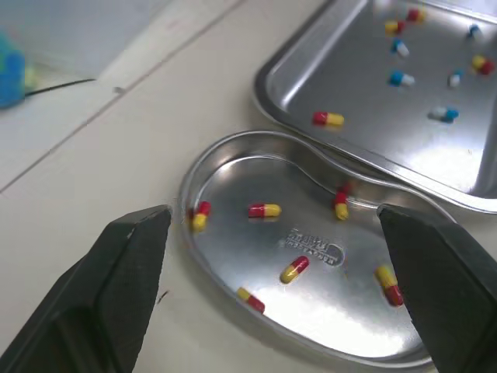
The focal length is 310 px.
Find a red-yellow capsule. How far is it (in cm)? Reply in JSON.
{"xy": [242, 293], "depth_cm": 16.9}
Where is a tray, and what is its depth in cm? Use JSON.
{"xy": [334, 308], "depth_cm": 16.9}
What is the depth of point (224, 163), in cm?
21.2
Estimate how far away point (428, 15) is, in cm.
33.4
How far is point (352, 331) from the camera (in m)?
0.162
